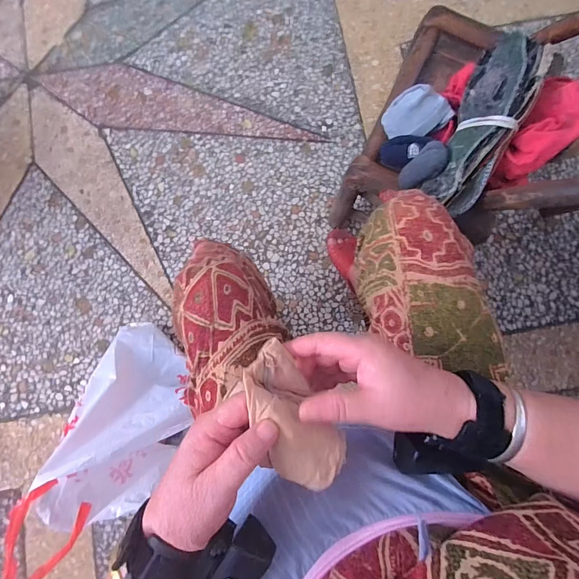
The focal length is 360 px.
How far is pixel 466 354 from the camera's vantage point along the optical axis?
1.247 ft

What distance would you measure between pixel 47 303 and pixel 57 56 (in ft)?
2.26

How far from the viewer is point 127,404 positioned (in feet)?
2.23

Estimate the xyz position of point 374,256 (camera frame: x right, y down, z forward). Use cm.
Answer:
(10.1, -3.8, 42.0)

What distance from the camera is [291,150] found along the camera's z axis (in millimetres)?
936

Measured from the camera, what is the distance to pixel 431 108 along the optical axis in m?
0.58

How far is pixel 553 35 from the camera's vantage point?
0.57m

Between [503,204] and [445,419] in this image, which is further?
[503,204]

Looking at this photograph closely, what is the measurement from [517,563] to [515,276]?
81.1 cm

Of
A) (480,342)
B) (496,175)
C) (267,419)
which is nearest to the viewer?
(267,419)

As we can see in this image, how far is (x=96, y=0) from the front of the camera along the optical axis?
1.02 m

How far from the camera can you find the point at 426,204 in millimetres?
400

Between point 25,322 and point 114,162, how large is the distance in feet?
1.49

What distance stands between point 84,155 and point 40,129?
14.6 centimetres

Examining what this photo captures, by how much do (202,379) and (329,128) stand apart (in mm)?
788

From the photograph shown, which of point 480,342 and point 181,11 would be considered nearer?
point 480,342

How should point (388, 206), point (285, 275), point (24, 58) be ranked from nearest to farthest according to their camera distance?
point (388, 206) → point (285, 275) → point (24, 58)

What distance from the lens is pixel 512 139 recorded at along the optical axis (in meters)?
0.55

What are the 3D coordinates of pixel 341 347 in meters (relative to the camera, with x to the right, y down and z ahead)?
(0.038, 0.043, 0.262)

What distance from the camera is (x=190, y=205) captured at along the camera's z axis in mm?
911

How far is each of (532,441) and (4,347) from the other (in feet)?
3.43

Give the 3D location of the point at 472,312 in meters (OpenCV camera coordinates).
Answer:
(0.199, 0.025, 0.387)

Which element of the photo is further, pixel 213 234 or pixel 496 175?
pixel 213 234
